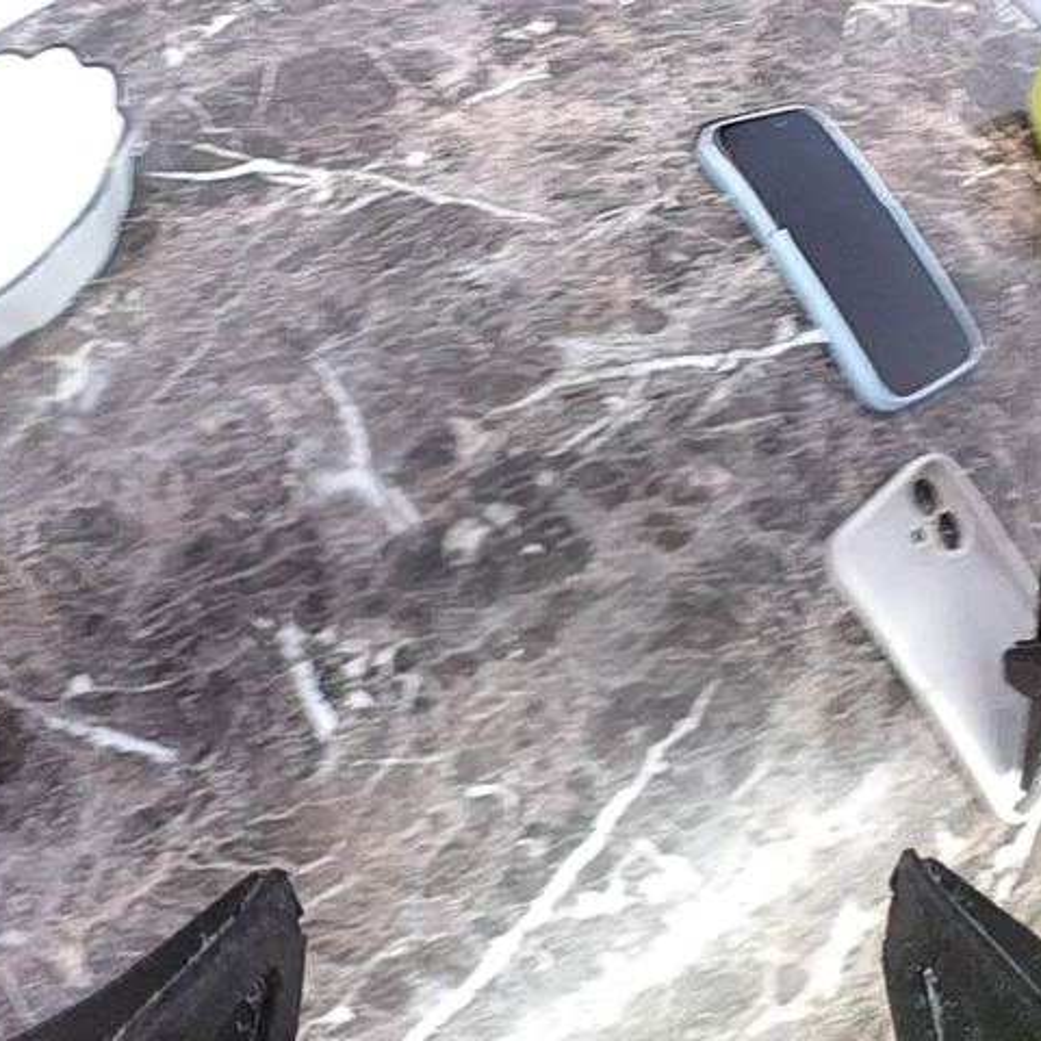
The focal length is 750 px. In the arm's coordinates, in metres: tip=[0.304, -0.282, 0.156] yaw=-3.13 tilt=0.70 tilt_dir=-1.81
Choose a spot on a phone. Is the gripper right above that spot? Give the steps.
Phone: at (903, 335)
Spot straight below the gripper: (504, 803)
Gap right in the image ≈ 0.166 m
Gap up in the image ≈ 0.178 m
Image right, in the arm's axes = (cos(yaw), sin(yaw)) = (cos(-3.13), sin(-3.13)) = (-1.000, -0.012)
Image up, in the arm's axes = (-sin(yaw), cos(yaw)) = (0.012, -1.000)
Move = gap right · image right + gap up · image up = 0.166 · (-1.000, -0.012) + 0.178 · (0.012, -1.000) = (-0.164, -0.180) m
Target = tip + move = (0.304, -0.282) + (-0.164, -0.180) = (0.140, -0.462) m
Length of the move = √((-0.164)² + (-0.180)²) = 0.244 m
Lined up (within 0.02 m)? 0.244 ≥ 0.02, so no
